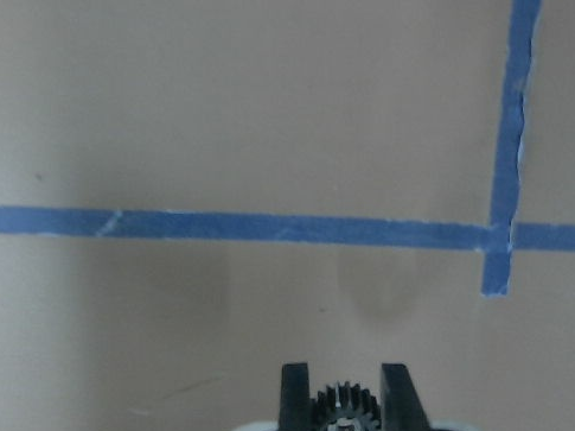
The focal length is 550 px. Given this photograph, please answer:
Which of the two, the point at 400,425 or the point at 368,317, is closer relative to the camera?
the point at 400,425

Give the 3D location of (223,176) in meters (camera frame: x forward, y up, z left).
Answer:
(0.193, 0.014, 0.022)

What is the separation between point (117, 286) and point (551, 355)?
0.538 feet

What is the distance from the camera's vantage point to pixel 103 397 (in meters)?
0.212

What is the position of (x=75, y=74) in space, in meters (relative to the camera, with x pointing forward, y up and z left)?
(0.186, 0.048, 0.072)

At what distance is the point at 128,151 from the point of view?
19.2 cm

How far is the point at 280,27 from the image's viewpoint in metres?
0.182

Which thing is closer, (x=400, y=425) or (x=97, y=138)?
(x=400, y=425)

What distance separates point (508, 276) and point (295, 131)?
9.4 centimetres

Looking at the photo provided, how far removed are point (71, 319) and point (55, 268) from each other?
0.020m

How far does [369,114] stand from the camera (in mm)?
188

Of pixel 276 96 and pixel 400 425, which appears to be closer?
pixel 400 425

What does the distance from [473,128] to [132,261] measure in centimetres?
13.0

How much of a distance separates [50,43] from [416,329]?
0.163 m

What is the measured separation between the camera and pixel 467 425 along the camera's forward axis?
20.2 centimetres

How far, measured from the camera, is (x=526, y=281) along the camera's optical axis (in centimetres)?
20.0

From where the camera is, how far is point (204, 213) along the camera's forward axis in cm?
19.6

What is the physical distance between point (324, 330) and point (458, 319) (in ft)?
0.164

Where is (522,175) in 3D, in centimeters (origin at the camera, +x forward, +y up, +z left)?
(19.2, 1.4, -8.3)

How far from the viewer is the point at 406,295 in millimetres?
202

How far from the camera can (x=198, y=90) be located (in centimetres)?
18.7
